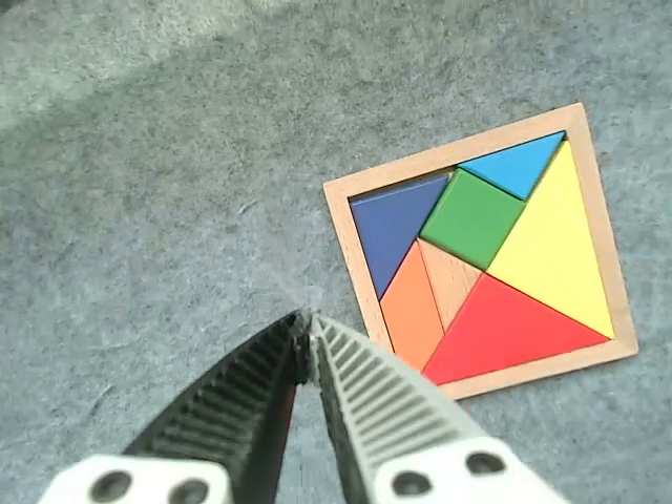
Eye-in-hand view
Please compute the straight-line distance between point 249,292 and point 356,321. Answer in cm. It comes to 5.6 cm.
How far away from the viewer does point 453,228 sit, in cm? Point 453,228 sits about 21.9 cm away.
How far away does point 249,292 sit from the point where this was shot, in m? That's 0.239 m.
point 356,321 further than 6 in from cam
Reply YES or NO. YES
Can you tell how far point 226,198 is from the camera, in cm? Close to 23.2 cm.
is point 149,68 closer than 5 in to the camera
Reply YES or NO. NO
